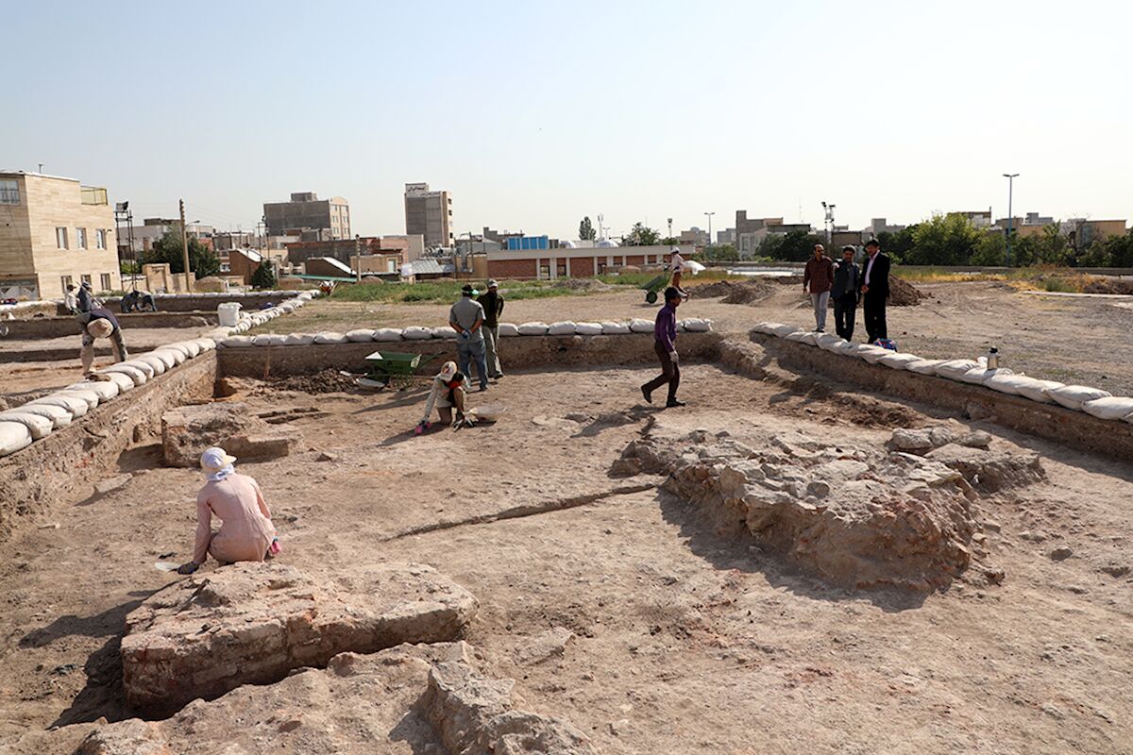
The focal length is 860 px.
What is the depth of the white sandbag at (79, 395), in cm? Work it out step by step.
Edge pixels: (60, 390), (97, 406)
Real size ≈ 36.1 cm
Size in pixels = √((97 − 60)² + (406 − 390)²) = 40 px
Depth = focal length × real size ÷ size in pixels = 860 × 36.1 ÷ 40 = 776.1 cm
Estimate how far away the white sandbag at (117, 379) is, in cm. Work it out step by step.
Edge pixels: (104, 371), (129, 390)
Real size ≈ 32.1 cm
Size in pixels = √((129 − 104)² + (390 − 371)²) = 31 px
Depth = focal length × real size ÷ size in pixels = 860 × 32.1 ÷ 31 = 890.5 cm
